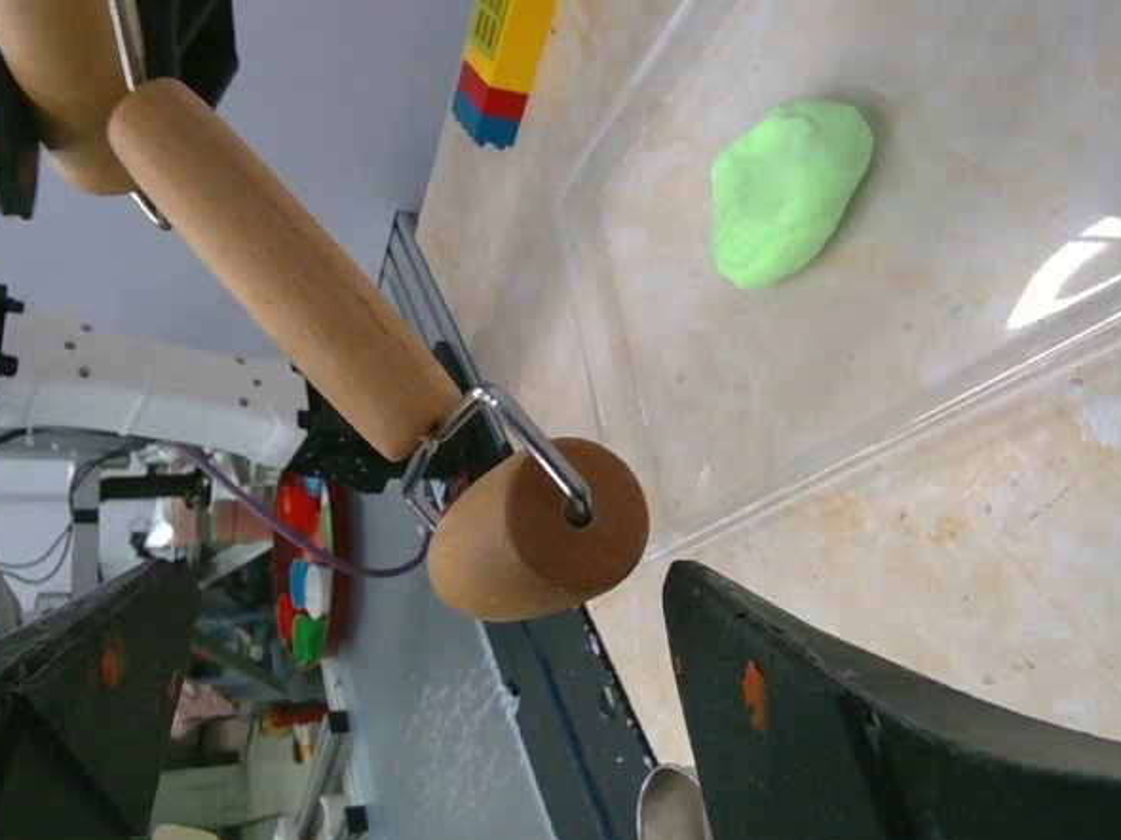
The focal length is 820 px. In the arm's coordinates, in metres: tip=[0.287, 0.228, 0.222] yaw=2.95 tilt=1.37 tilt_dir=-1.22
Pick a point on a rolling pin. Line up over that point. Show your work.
Rolling pin: at (519, 561)
Where the gripper would land: (1119, 575)
Gap right in the image ≈ 0.020 m, ignoring height (the point only appears left of the landing spot because of the viewpoint)
Gap up in the image ≈ 0.002 m
Image right, in the arm's axes = (cos(yaw), sin(yaw)) = (cos(2.95), sin(2.95)) = (-0.982, 0.190)
Image up, in the arm's axes = (-sin(yaw), cos(yaw)) = (-0.190, -0.982)
Move = gap right · image right + gap up · image up = 0.020 · (-0.982, 0.190) + 0.002 · (-0.190, -0.982) = (-0.020, 0.002) m
Target = tip + move = (0.287, 0.228) + (-0.020, 0.002) = (0.267, 0.230) m
Length of the move = √((-0.020)² + 0.002²) = 0.02010 m
Lined up already (within 0.02 m)? 0.02010 ≥ 0.02, so no
